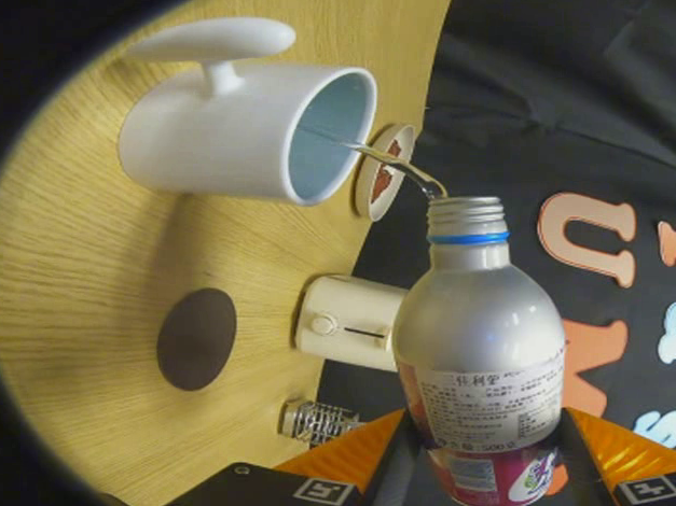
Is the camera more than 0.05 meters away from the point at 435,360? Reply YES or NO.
YES.
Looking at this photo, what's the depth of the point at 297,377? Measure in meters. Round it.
0.60 meters.
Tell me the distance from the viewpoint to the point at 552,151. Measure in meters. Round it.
0.80 meters.
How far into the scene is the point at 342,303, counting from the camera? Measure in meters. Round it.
0.50 meters.
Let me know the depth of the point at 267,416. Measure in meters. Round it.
0.50 meters.
